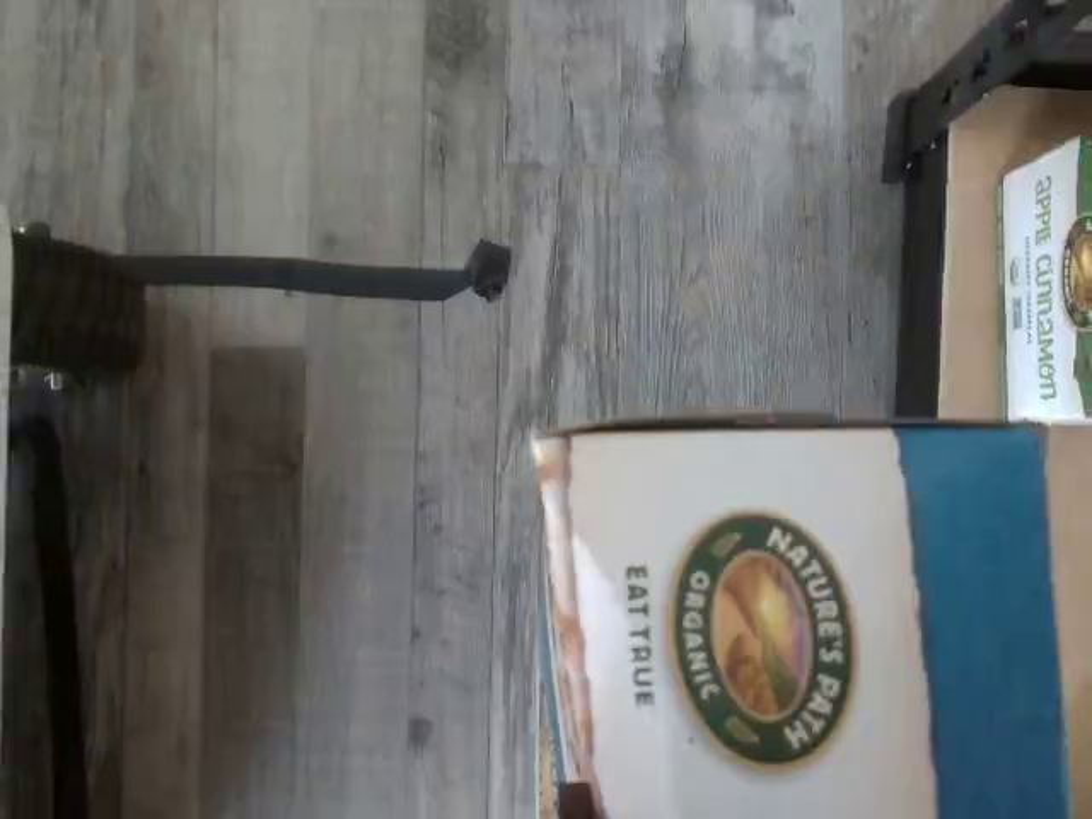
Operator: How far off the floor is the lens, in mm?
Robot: It's 601mm up.
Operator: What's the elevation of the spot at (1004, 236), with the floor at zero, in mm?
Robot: It's 92mm up.
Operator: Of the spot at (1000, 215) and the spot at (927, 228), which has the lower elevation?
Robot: It's the spot at (927, 228).
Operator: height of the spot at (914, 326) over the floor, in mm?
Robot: Its height is 34mm.
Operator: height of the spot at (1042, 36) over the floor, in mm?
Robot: It's 184mm up.
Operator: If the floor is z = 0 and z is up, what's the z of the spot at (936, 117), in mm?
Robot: It's 74mm up.
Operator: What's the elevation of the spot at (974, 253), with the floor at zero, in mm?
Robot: Its height is 80mm.
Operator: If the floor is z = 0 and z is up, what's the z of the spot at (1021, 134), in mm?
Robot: Its height is 82mm.
